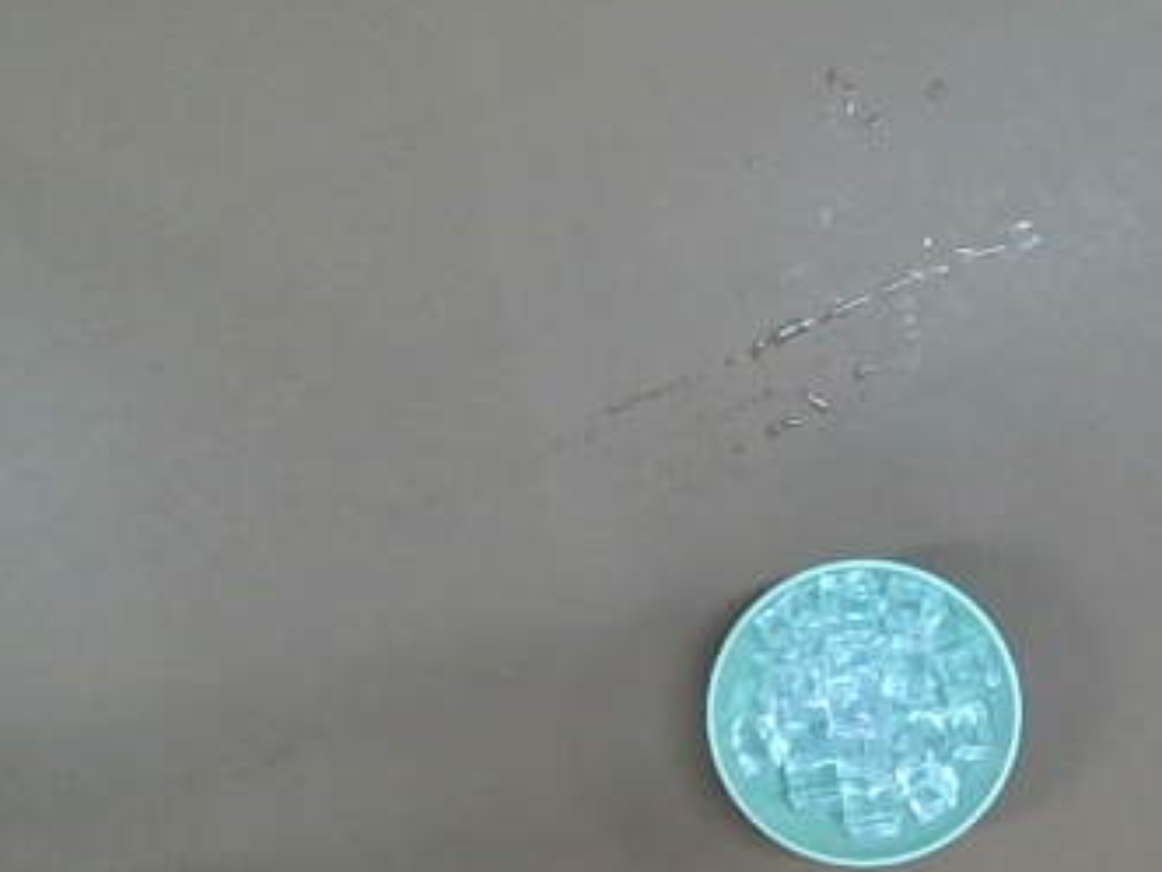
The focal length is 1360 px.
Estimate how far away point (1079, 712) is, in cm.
63.0
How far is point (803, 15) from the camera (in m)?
0.581
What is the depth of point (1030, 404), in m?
0.606
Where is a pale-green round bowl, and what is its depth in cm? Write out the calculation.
Position in the image: (869, 712)
Edge pixels: (708, 714), (1023, 714)
Apparent size = 1023 - 708 = 315 px
Actual size ≈ 13.5 cm
Distance from the camera = focal length · actual size / apparent size = 1360 · 13.5 / 315 = 58.3 cm
